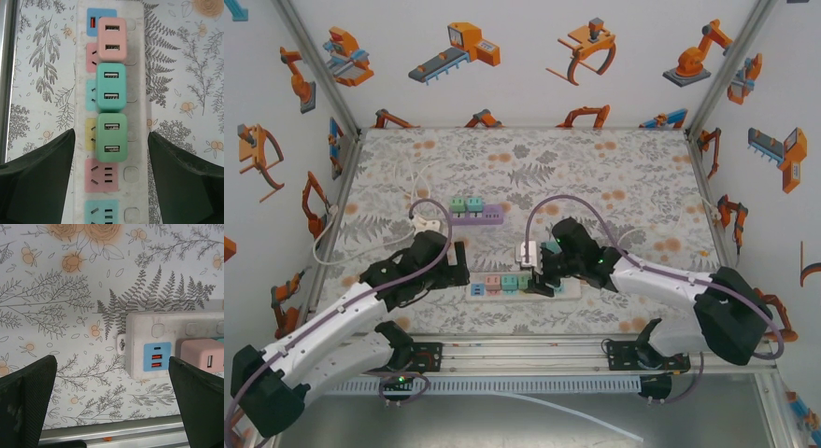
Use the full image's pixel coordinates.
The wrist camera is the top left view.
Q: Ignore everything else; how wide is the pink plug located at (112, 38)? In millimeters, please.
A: Around 25 mm
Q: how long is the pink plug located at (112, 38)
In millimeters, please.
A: Around 40 mm
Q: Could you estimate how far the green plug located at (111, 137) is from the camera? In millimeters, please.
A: Around 148 mm
